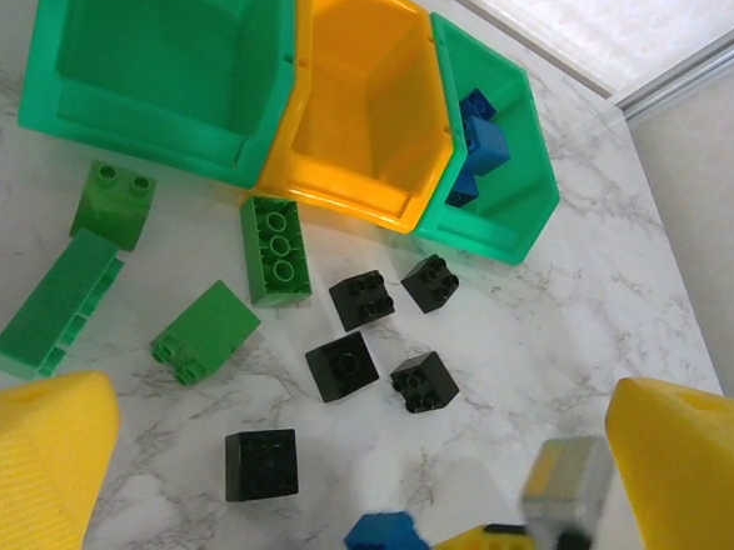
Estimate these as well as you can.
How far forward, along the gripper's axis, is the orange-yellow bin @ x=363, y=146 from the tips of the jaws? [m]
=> approximately 0.320 metres
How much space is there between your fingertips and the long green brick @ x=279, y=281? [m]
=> approximately 0.198 metres
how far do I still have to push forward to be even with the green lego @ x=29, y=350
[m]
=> approximately 0.078 metres
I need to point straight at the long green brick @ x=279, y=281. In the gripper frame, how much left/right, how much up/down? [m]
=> 0.050 metres left, 0.086 metres down
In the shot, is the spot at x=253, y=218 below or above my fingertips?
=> above
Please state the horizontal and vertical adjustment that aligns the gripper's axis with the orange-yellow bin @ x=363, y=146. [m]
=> 0.002 metres left, 0.053 metres down
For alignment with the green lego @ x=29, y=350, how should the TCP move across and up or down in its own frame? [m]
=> 0.134 metres left, 0.059 metres down
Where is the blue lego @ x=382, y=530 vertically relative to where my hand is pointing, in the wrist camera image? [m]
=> 0.161 metres down
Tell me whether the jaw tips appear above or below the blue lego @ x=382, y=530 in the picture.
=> above
